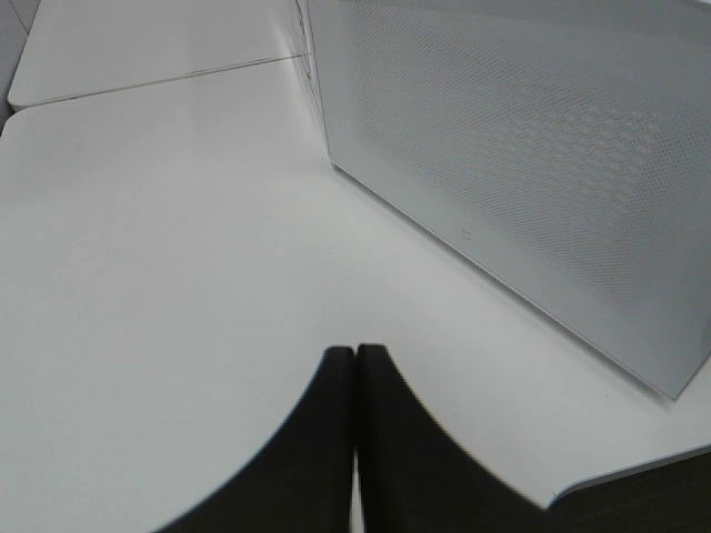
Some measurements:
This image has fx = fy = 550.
Question: Which is nearest the camera out of the spot at (621, 513) and the spot at (449, 182)? Tell me briefly.
Answer: The closer one is the spot at (621, 513).

Question: how far the spot at (58, 24) from the spot at (220, 318)
(in m) Tell me briefly.
Answer: My estimate is 0.642 m.

Question: What is the distance between the camera and the spot at (293, 419), in m? Tell me briefly.
Answer: The depth is 0.086 m.

Question: Estimate the camera's range to the spot at (552, 271). (in m) Tell me briefly.
Answer: Roughly 0.374 m from the viewpoint.

Question: How far into the scene is the spot at (58, 24), counting from the camera, in m? Tell me briefly.
Answer: It's about 0.830 m away.

Question: What's the distance from my viewpoint to the spot at (220, 318), in m? Tell me briefly.
Answer: Looks like 0.443 m.

Question: distance camera the spot at (618, 83)
(in m) Tell me briefly.
Answer: The spot at (618, 83) sits about 0.262 m away.

Question: Distance, the spot at (293, 419) to the spot at (621, 513), in m? Tell me briefly.
Answer: About 0.323 m, straight-line.

